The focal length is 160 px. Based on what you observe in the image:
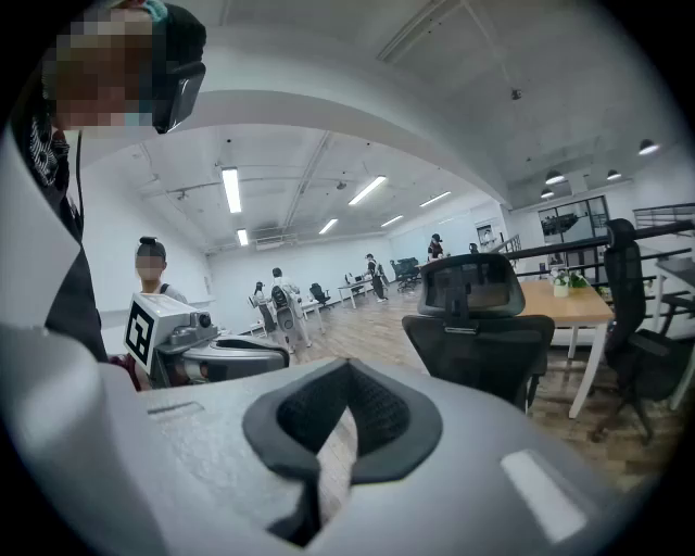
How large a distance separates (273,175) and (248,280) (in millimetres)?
4094

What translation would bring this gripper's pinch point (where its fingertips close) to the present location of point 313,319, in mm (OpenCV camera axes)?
(-1184, 1467, 5412)

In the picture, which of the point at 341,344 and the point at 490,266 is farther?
the point at 341,344

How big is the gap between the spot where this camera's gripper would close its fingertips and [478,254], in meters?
0.493

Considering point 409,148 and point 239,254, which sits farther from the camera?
point 239,254

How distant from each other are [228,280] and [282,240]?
2.560m

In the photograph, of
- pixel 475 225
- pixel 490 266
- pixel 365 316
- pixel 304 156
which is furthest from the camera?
pixel 475 225

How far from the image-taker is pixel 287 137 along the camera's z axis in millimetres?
2155

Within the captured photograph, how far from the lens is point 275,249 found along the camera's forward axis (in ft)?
20.019

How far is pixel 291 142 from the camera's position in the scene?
90.47 inches

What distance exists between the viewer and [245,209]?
3845mm

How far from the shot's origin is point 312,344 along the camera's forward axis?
3.394 m

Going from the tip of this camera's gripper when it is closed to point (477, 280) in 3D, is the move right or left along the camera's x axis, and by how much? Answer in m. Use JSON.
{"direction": "right", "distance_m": 0.406}

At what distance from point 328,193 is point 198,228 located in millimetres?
3975

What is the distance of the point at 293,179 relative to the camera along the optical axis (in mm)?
3431

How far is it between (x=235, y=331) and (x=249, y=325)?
22.91 inches

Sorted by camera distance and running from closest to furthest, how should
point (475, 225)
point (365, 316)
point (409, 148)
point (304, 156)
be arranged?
1. point (409, 148)
2. point (304, 156)
3. point (365, 316)
4. point (475, 225)

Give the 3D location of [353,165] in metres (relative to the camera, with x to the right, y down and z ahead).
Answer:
(0.152, -2.831, 3.718)

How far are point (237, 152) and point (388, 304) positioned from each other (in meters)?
5.245

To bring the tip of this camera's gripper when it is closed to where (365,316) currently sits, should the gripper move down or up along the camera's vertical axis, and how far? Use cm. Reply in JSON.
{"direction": "down", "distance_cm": 106.4}

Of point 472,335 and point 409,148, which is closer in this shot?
point 472,335

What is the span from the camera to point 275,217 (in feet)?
16.361

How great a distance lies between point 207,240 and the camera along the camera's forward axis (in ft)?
14.257

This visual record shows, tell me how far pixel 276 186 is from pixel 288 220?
6.224 ft

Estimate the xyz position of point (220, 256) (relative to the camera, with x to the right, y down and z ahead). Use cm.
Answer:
(-473.9, -72.7, 522.1)

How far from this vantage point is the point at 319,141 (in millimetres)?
2431

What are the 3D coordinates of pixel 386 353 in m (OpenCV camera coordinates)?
(0.586, 1.179, 2.322)
